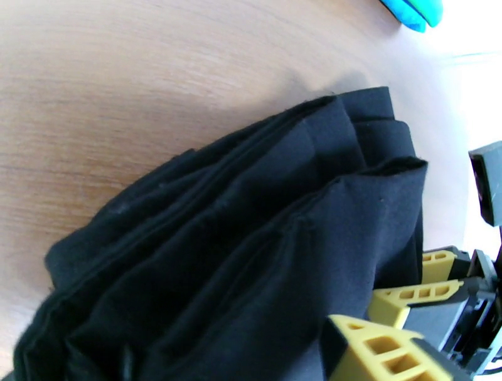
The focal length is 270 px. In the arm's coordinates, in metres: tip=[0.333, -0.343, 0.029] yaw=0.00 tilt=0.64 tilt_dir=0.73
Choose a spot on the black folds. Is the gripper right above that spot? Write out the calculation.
Black folds: pixel (251, 250)
Spot straight below the gripper: (247, 326)
Offset right in the image ≈ 0.002 m
Offset up in the image ≈ 0.029 m
Image right, in the arm's axes = (cos(yaw), sin(yaw)) = (cos(0.00), sin(0.00)) = (1.000, 0.000)
Image up, in the arm's axes = (-sin(yaw), cos(yaw)) = (0.000, 1.000)
Move = offset right × image right + offset up × image up = 0.002 × (1.000, 0.000) + 0.029 × (0.000, 1.000) = (0.002, 0.029) m
Goal = tip + move = (0.333, -0.343) + (0.002, 0.029) = (0.335, -0.314) m
Length of the move = √(0.002² + 0.029²) = 0.029 m
Lined up (within 0.02 m)? 0.029 ≥ 0.02, so no
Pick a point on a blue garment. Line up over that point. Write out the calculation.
Blue garment: pixel (402, 10)
Spot straight below the gripper: (247, 326)
Offset right in the image ≈ 0.166 m
Offset up in the image ≈ 0.215 m
Image right, in the arm's axes = (cos(yaw), sin(yaw)) = (cos(0.00), sin(0.00)) = (1.000, 0.000)
Image up, in the arm's axes = (-sin(yaw), cos(yaw)) = (0.000, 1.000)
Move = offset right × image right + offset up × image up = 0.166 × (1.000, 0.000) + 0.215 × (0.000, 1.000) = (0.166, 0.215) m
Goal = tip + move = (0.333, -0.343) + (0.166, 0.215) = (0.499, -0.128) m
Length of the move = √(0.166² + 0.215²) = 0.272 m
Lined up already (within 0.02 m)? 0.272 ≥ 0.02, so no
